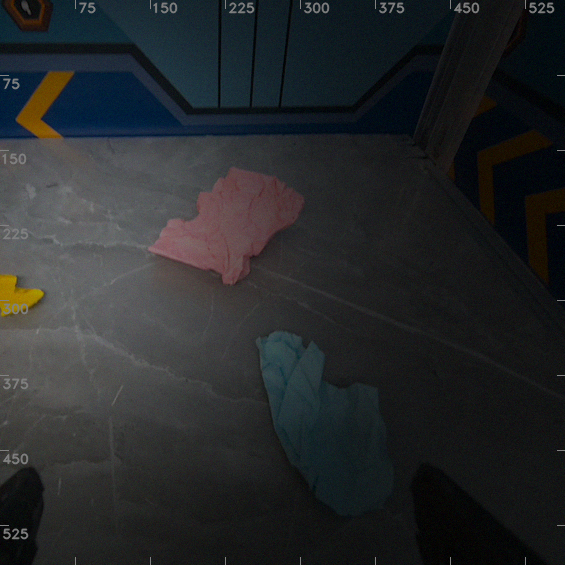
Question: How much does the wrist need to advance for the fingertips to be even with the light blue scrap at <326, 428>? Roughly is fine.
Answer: 7 centimetres along the approach axis.

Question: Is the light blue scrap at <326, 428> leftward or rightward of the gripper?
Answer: I'm going with right.

